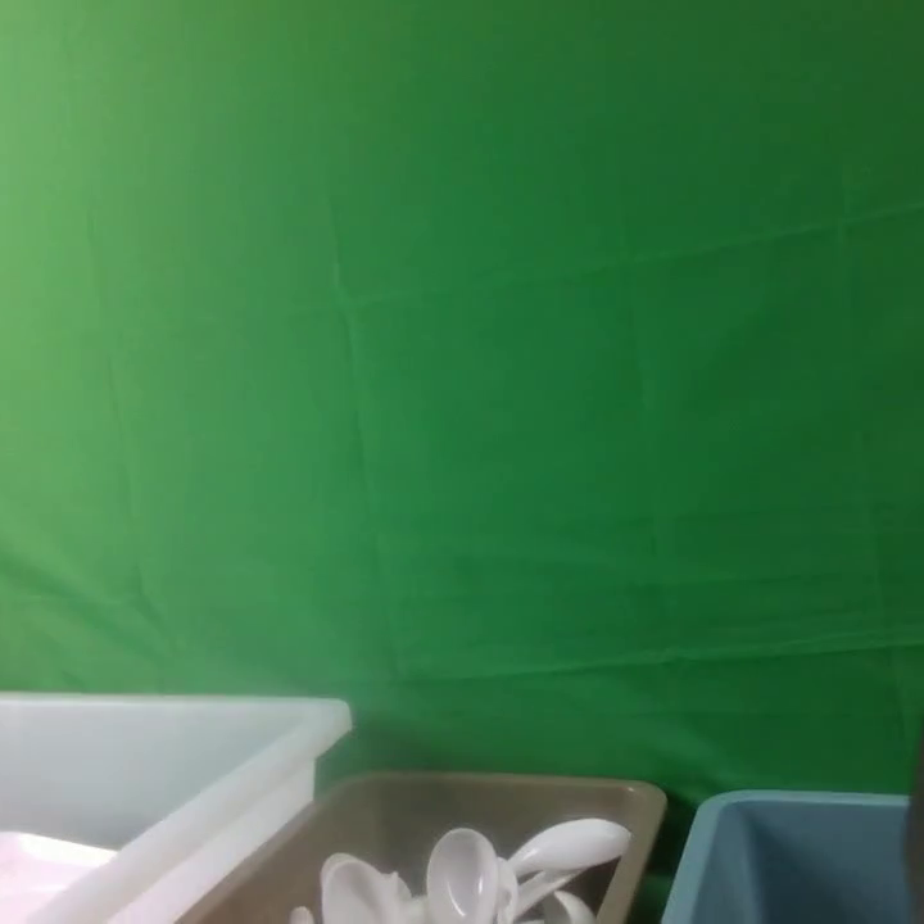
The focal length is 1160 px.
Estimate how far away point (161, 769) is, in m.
0.80
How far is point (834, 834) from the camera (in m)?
0.71
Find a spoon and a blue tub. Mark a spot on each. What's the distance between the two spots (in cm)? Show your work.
Spoon: at (463, 864), depth ≈ 66.6 cm
Blue tub: at (795, 861), depth ≈ 71.5 cm
Gap across the image ≈ 19.8 cm
Depth gap = 71.5 - 66.6 = 4.9 cm
Straight-line distance = √(gap across the image² + depth gap²) = √(19.8² + 4.9²) = 20.4 cm
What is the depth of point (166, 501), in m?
0.82
